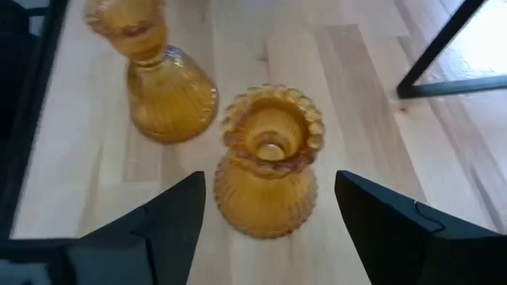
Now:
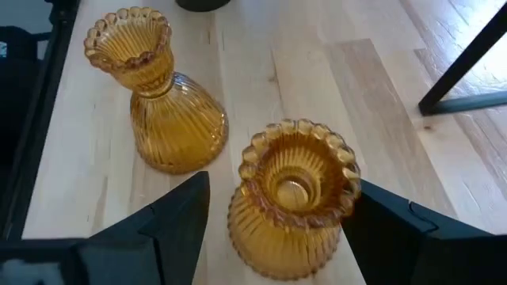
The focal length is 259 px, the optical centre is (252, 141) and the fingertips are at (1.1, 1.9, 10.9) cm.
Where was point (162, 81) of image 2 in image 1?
[158, 51]
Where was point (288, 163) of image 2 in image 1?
[266, 125]
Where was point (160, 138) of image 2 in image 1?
[154, 108]
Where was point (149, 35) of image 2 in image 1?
[145, 5]
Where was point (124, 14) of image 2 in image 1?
out of view
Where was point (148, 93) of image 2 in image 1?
[144, 62]
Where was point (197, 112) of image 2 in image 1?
[190, 86]
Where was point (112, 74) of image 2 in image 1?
[110, 40]
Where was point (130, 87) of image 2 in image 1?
[126, 54]
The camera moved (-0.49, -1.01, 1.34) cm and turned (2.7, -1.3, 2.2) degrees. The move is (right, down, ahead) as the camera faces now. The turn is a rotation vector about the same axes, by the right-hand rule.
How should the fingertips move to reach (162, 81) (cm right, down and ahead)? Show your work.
Same point in image 1: (158, 51)
Lens distortion: small, but there's too little parallax to triangulate reliably
Estimated depth ≈ 13.0 cm
Right of the camera = (x − centre x) × depth ÷ focal length = (162 − 252) × 13.0 ÷ 259 = -4.5 cm
Down from the camera = (y − centre y) × depth ÷ focal length = (81 − 141) × 13.0 ÷ 259 = -3.0 cm
Offset = (right, down, depth) − fingertips = (-4.5, -3.0, 13.0) − (1.1, 1.9, 10.9) = (-5.6, -4.9, 2.1) cm
Between the fingers? no
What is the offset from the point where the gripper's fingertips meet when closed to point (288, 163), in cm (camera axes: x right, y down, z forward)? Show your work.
Same point in image 1: (266, 125)
Lens distortion: small
Without the rotation = (266, 125) rotated by (-2.7, 1.3, -2.2) degrees = (271, 137)
Disparity in y = 137 − 163 = -26 px
Pixels from centre = 137 − 141 = -4 px
Depth = (focal length × move down − pixels from centre × move ahead) ÷ disparity = (259 × (-1.01) − (-4) × 1.34) ÷ (-26) = (-261.59 − (-5.36)) ÷ (-26) = -256.23 ÷ (-26) = 9.9 cm
Right of the camera = (x − centre x) × depth ÷ focal length = (288 − 252) × 9.9 ÷ 259 = 1.4 cm
Down from the camera = (y − centre y) × depth ÷ focal length = (163 − 141) × 9.9 ÷ 259 = 0.8 cm
Offset = (right, down, depth) − fingertips = (1.4, 0.8, 9.9) − (1.1, 1.9, 10.9) = (0.3, -1.1, -1.0) cm
Between the fingers? maybe
